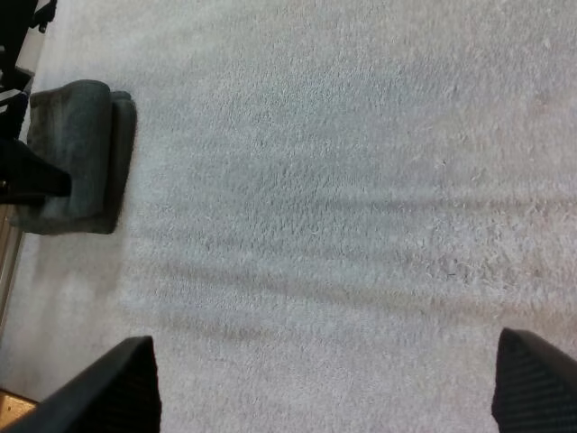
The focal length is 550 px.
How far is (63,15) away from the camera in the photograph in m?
0.741

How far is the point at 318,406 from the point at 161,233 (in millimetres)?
233

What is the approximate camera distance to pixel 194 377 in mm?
462

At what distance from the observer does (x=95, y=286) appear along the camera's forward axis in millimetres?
567

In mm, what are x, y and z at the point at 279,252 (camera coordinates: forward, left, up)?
(440, 12, -22)

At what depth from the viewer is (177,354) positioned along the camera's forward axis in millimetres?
479

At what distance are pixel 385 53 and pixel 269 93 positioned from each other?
0.369 ft

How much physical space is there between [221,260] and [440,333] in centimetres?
20.2

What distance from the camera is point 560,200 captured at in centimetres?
32.9

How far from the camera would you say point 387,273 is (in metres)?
0.382

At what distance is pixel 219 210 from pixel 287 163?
7.9cm

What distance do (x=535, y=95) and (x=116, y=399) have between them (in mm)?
339

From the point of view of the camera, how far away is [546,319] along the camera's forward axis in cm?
31.9

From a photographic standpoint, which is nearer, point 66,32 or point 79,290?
point 79,290

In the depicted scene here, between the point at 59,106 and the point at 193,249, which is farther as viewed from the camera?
the point at 59,106

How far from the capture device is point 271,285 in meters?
0.437

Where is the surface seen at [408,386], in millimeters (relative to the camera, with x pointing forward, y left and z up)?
(356, -73, -104)

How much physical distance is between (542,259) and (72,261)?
47.4 centimetres

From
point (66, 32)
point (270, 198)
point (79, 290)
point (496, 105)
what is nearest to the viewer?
point (496, 105)

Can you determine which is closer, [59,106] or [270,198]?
[270,198]

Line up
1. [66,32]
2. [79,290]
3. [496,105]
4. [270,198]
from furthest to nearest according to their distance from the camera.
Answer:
1. [66,32]
2. [79,290]
3. [270,198]
4. [496,105]

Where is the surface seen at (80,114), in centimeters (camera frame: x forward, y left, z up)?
(58.0, 22.5, 11.6)

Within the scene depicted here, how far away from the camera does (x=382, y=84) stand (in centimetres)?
42.0
